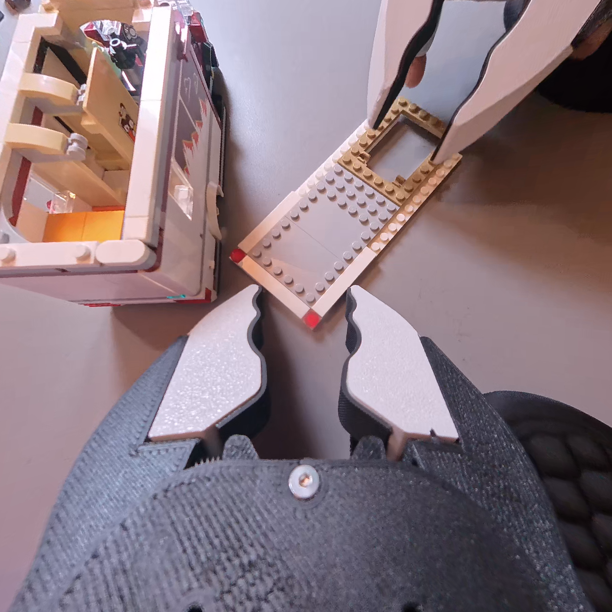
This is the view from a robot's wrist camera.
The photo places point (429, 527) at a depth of 44 mm.
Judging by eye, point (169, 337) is 144 mm from the camera.
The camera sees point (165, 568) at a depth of 40 mm.
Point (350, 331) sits 104 mm from the camera.
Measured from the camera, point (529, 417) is 115 mm away.
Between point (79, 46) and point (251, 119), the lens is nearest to point (79, 46).
